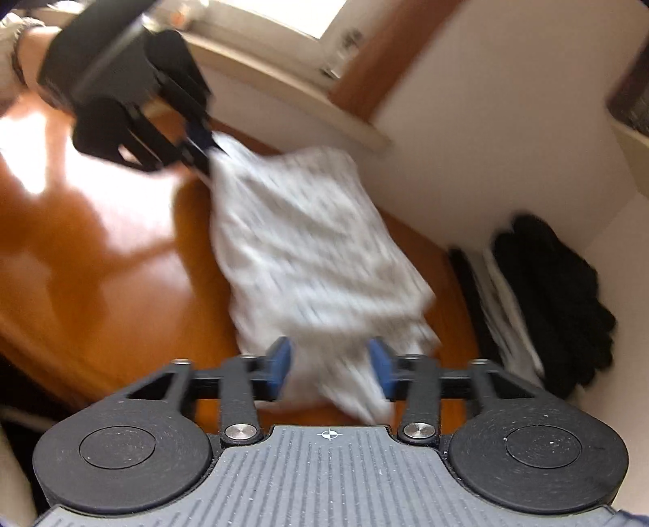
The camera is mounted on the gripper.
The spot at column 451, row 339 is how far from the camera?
15.4 inches
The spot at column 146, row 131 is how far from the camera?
7.2 inches
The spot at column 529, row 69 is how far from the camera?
12.3 inches
